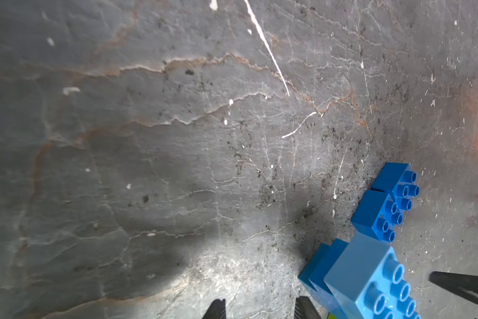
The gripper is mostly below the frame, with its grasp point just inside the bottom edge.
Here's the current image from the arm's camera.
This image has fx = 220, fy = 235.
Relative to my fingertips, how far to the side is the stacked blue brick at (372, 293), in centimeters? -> Should be 5.2cm right.
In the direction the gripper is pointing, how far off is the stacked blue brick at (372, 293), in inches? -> 0.3in from the fingertips.
